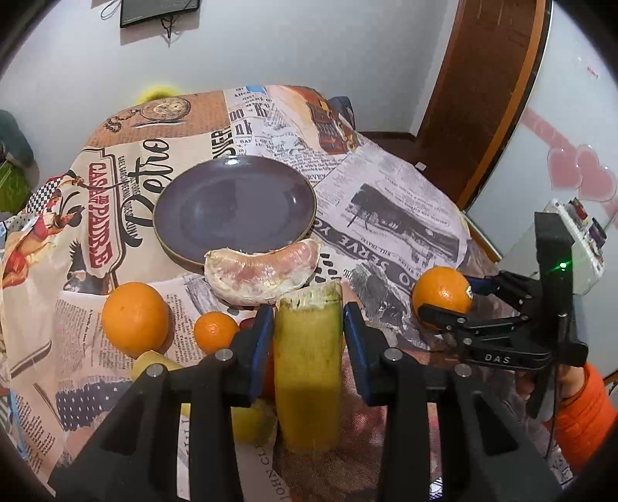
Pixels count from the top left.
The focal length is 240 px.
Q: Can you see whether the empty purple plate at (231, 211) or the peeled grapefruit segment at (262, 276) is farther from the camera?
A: The empty purple plate
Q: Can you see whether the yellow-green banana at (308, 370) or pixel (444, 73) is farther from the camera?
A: Pixel (444, 73)
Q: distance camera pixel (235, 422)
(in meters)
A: 0.113 m
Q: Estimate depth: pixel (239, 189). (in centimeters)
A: 29.3 cm
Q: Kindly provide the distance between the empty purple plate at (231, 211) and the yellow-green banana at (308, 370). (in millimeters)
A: 219 mm
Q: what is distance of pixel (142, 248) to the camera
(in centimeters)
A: 21.5 cm
